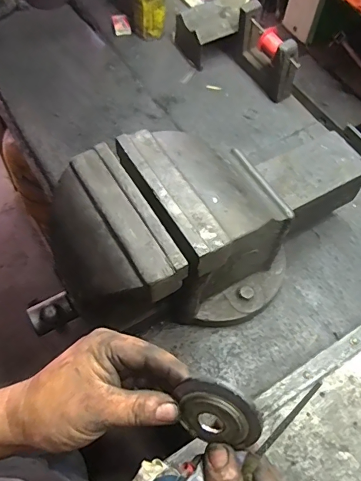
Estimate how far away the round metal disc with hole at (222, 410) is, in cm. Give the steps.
Opposite edges: (172, 396), (262, 423)
Physical size ~ 7.0 cm
Size in the image = sqrt((262 - 172)**2 + (423 - 396)**2) = 94 px
Focal length ~ 430 px
Depth = focal length * physical size / size in the image = 430 * 7.0 / 94 = 32.0 cm
